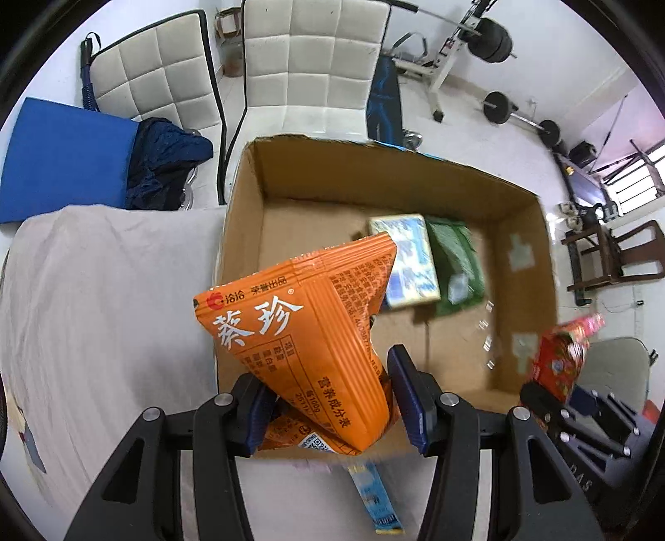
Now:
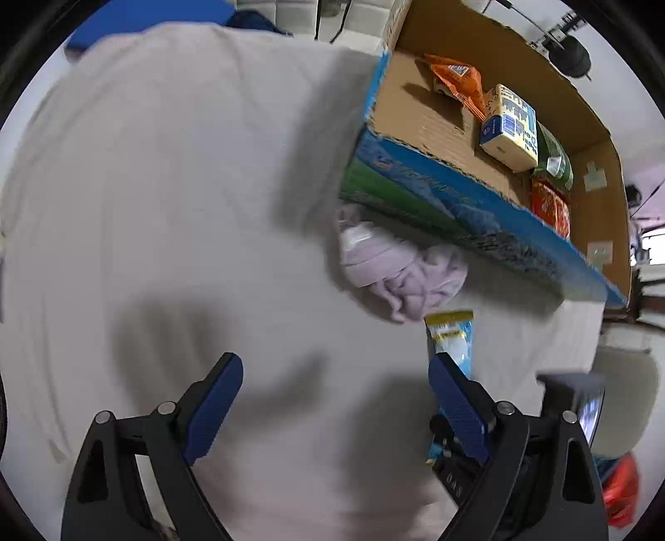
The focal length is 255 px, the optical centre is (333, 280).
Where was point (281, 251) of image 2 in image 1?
hidden
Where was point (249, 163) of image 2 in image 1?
[170, 363]
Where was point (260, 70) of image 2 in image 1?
[150, 271]
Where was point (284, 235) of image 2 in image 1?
hidden
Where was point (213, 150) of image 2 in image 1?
[146, 353]
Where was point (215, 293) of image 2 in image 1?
hidden
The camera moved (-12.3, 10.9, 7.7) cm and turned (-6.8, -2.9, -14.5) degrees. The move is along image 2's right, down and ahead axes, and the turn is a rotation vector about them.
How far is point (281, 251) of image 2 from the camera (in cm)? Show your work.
Match in image 1: hidden, so can't triangulate
Depth ≈ 18.0 cm
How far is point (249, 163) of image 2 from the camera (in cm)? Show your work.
Match in image 1: (170, 363)
Lens distortion: too large to triangulate
Depth ≈ 17.7 cm
